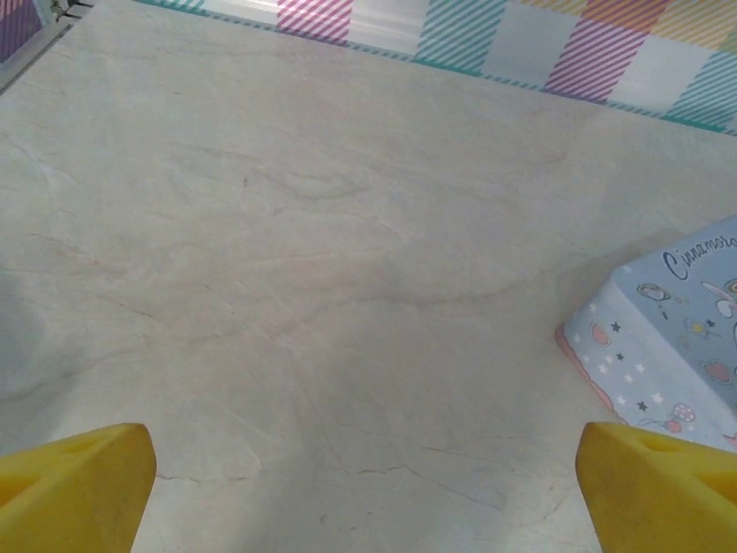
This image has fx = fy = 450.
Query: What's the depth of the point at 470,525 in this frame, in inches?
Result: The depth is 10.0 in.
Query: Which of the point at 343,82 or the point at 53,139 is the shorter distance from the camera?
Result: the point at 53,139
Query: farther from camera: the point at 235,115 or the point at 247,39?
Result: The point at 247,39.
